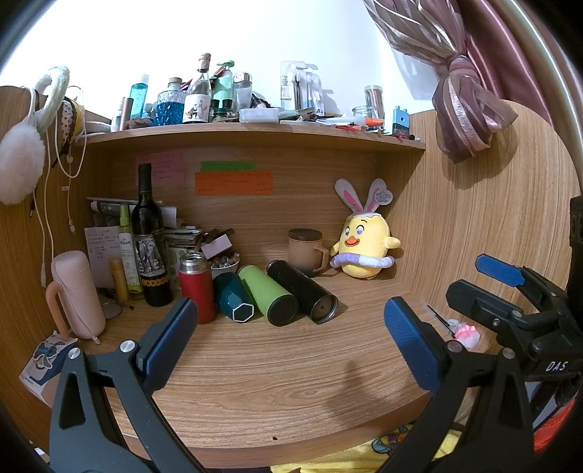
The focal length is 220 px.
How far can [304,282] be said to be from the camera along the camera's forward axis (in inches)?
17.35

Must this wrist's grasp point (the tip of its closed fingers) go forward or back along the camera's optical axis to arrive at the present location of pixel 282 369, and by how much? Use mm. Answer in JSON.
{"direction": "forward", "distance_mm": 155}

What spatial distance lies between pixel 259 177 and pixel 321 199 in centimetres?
18.9

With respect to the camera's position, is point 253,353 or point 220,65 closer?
point 253,353

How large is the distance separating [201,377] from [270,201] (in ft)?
1.528

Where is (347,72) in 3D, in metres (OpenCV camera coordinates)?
(0.181, -0.520, 0.562)

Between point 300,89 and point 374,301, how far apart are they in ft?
1.844

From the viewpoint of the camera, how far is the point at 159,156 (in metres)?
0.495

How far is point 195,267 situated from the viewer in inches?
13.80

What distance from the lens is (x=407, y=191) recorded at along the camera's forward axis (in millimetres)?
513

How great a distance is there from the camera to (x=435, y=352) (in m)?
0.062

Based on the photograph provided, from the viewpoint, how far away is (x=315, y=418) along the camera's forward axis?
198 millimetres

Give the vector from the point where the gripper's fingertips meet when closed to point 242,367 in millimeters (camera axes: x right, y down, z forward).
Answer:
(-71, 161, 152)

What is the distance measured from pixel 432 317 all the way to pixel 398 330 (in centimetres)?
41.0

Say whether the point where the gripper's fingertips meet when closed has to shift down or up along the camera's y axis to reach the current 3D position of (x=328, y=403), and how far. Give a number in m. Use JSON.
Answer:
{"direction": "down", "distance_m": 0.179}

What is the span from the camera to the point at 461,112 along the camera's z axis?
0.226 meters

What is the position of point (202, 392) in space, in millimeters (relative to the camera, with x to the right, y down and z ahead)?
(-117, 208, 224)

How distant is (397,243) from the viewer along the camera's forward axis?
504 mm

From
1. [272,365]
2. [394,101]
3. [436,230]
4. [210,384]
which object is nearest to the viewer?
[210,384]

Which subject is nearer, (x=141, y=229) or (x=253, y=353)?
(x=253, y=353)

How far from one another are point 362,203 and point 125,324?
2.291 ft

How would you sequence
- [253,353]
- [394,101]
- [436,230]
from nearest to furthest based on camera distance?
[253,353]
[436,230]
[394,101]

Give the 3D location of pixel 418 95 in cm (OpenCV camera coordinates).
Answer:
(35.7, -39.1, 45.6)

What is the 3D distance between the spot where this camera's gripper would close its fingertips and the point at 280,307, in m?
0.265

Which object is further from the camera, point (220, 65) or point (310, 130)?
point (220, 65)

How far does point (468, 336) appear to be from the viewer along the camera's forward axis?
28.1 centimetres

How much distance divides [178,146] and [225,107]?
159mm
